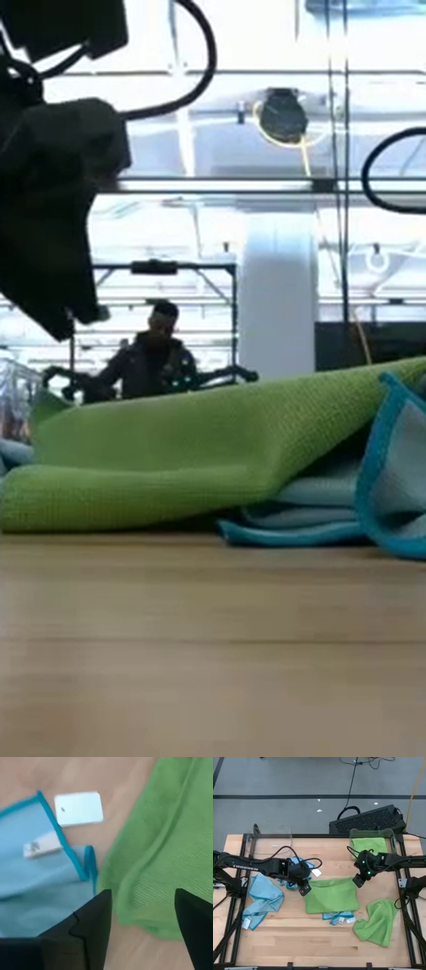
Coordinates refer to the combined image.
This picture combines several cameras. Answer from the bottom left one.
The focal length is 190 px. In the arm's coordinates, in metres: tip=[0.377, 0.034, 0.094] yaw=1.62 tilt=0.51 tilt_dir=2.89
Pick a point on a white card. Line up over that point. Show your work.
White card: at (79, 809)
Going straight down, the gripper lands at: (127, 896)
Offset right in the image ~ -0.047 m
Offset up in the image ~ 0.093 m
Image right, in the arm's axes = (cos(yaw), sin(yaw)) = (cos(1.62), sin(1.62)) = (-0.049, 0.999)
Image up, in the arm's axes = (-sin(yaw), cos(yaw)) = (-0.999, -0.049)
Move = offset right * image right + offset up * image up = -0.047 * (-0.049, 0.999) + 0.093 * (-0.999, -0.049) = (-0.091, -0.052) m
Goal = tip + move = (0.377, 0.034) + (-0.091, -0.052) = (0.286, -0.018) m
Length of the move = sqrt((-0.091)**2 + (-0.052)**2) = 0.105 m
Lined up before moving (within 0.02 m)? 0.105 >= 0.02, so no
